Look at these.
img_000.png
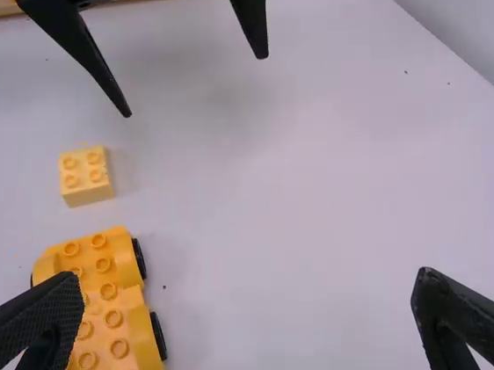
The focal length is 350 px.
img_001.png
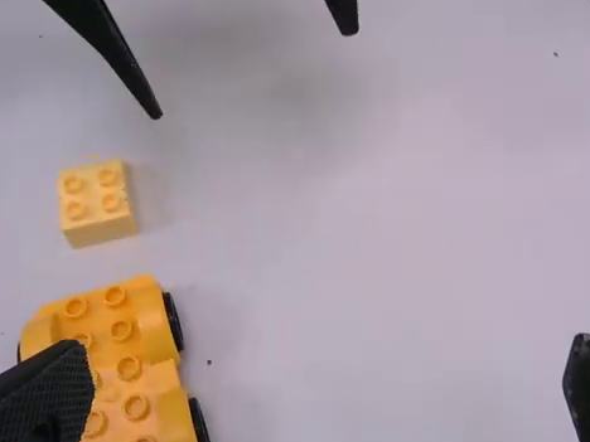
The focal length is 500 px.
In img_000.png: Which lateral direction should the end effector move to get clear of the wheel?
Right.

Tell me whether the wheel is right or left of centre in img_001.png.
Left.

